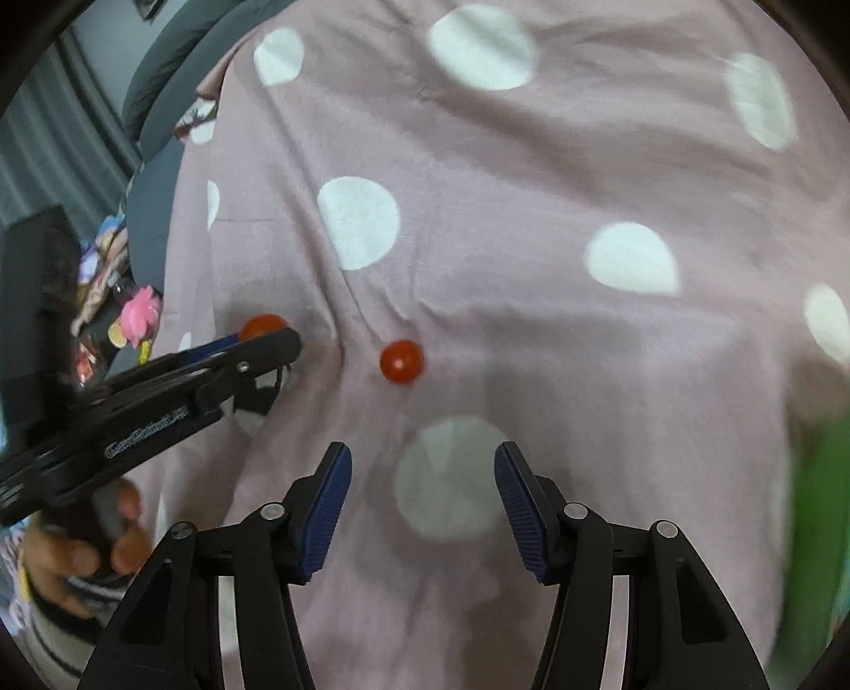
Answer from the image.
Estimate the distance between the camera and the small tomato at 402,361. Report lengths in m. Return JSON.
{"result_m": 0.209}
How wide should I open the fingers to get around the small tomato at 402,361 in m? Return JSON.
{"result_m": 0.030}
What distance separates the held tomato at 261,325 from the camera in m? Return JSON.
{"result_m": 0.160}
